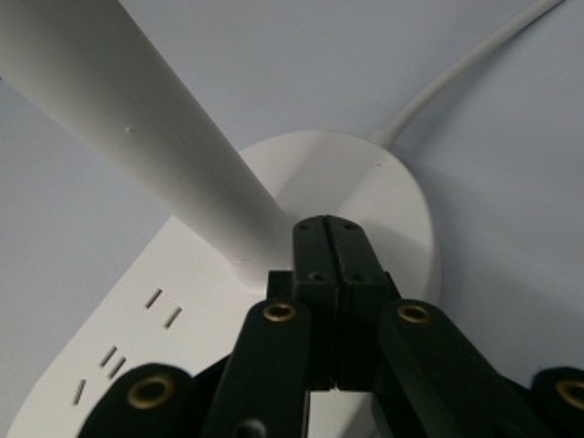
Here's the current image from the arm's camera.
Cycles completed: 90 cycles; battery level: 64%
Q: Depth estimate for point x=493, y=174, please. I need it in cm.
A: 14.4 cm
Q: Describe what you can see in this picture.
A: A black gripper with brass-coloured rings at its joints reaches over a white object that has a rounded base and a thick post rising from it. The base has several narrow slots, and a pale cable runs from it across a plain light surface.
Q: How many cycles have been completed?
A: 90 cycles
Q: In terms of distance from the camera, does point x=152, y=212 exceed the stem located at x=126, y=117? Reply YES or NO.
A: YES
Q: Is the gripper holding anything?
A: No, its jaws are closed together with nothing visible between them.
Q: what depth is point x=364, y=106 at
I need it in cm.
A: 18.2 cm
